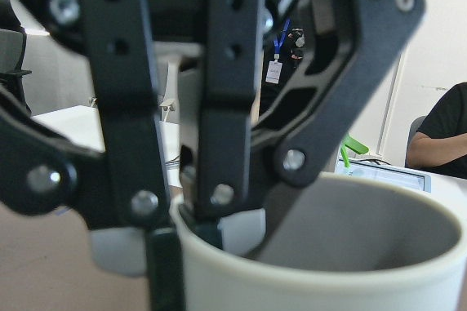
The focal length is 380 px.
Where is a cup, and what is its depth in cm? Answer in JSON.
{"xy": [347, 300], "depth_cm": 8.7}
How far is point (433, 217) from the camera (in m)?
0.142
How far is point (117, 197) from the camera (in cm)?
8.7
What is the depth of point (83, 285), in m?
0.491
